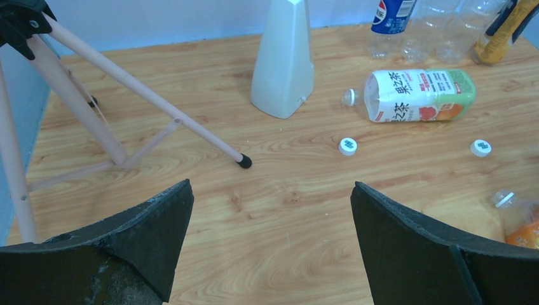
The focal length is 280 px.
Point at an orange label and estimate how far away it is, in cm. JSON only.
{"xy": [524, 237], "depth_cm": 39.1}
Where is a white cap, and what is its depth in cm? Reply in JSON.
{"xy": [349, 144], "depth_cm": 47.5}
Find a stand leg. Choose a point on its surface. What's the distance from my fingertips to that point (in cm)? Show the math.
Where the fingertips would meet: at (271, 187), depth: about 14.9 cm
Stand leg: at (60, 34), depth: about 23.3 cm
Ahead = object depth - fingertip depth = 23.3 - 14.9 = 8.4 cm
Right of the fingertips: about -18.2 cm
Down from the fingertips: about -12.1 cm
Distance = sqrt(ahead^2 + right^2 + down^2) = sqrt(8.4^2 + (-18.2)^2 + (-12.1)^2) = 23.4 cm
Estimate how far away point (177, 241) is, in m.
0.125
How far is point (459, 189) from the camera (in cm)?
44.5
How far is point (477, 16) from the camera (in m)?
0.531
